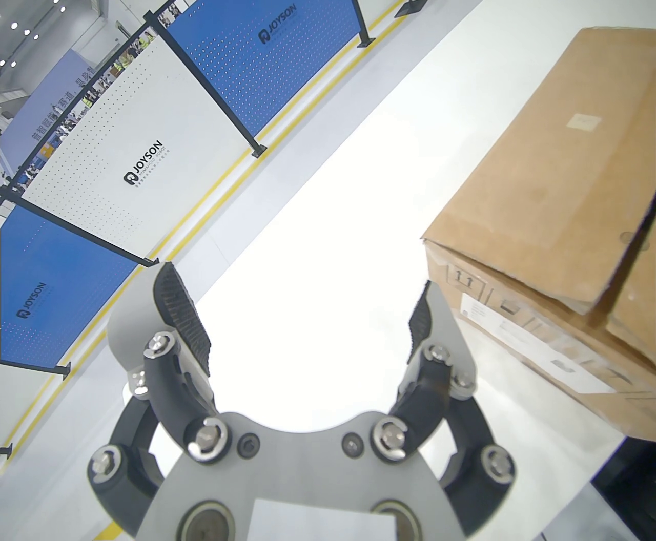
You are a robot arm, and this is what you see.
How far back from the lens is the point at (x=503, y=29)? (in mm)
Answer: 473 mm
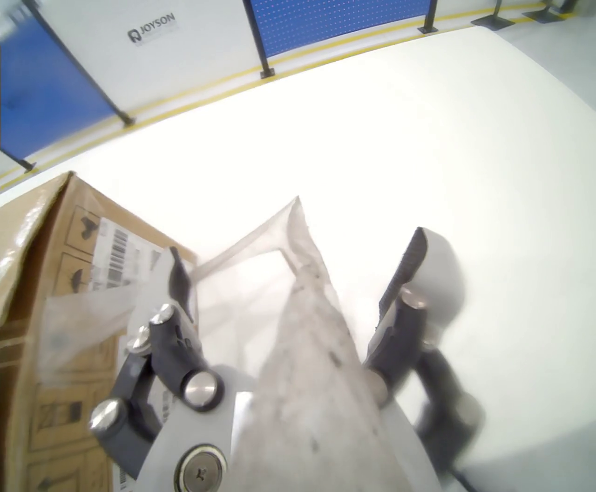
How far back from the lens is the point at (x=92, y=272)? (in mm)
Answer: 155 mm
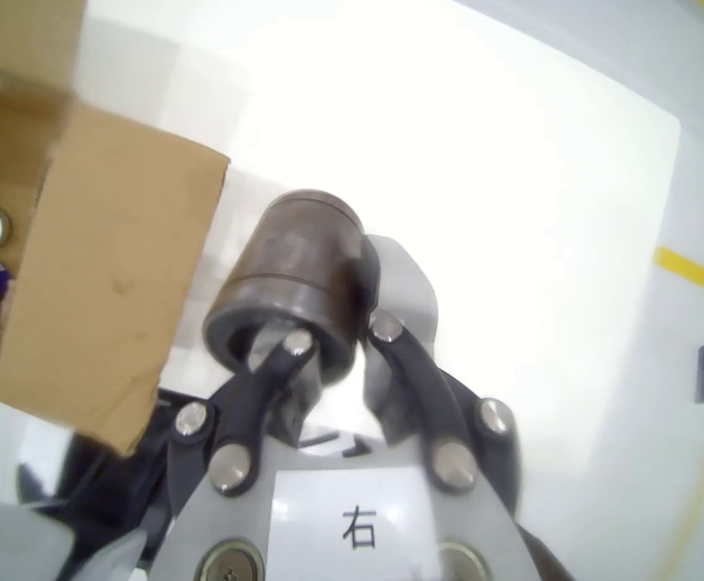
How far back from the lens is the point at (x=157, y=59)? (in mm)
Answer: 317 mm
